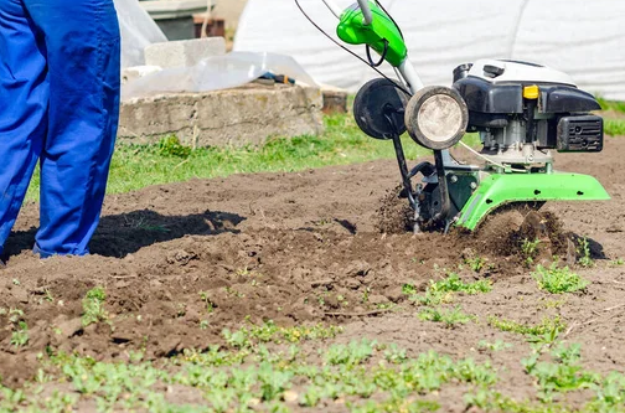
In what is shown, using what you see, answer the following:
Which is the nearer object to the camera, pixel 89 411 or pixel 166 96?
pixel 89 411

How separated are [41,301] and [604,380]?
2.25 meters

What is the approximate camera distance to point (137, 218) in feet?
39.9

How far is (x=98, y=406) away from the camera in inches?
260

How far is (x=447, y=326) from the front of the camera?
27.3 feet

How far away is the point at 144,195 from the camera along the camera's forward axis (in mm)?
13614

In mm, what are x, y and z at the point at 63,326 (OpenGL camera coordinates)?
(-845, -409, -7741)

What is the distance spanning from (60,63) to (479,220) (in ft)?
6.47

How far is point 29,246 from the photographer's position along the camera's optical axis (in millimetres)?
10757

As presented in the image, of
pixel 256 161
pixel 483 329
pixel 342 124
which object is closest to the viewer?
pixel 483 329

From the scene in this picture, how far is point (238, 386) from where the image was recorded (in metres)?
6.93

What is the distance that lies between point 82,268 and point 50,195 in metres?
0.57

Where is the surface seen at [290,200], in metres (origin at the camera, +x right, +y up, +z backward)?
(-0.13, 0.04, -13.37)

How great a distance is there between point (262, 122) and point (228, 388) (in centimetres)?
1087

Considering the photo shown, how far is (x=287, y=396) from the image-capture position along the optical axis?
682cm

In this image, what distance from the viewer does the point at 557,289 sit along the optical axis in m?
9.33

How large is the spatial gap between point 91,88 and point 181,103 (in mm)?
6996

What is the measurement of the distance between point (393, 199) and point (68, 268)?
2.61 metres

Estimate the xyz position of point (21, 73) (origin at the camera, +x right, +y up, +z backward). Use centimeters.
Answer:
(-123, 56, -965)

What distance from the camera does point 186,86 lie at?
17.3m

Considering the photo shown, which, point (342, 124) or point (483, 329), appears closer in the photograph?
point (483, 329)

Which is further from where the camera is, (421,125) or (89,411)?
(421,125)

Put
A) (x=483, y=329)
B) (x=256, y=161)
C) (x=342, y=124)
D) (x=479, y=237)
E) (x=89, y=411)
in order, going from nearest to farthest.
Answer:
(x=89, y=411)
(x=483, y=329)
(x=479, y=237)
(x=256, y=161)
(x=342, y=124)
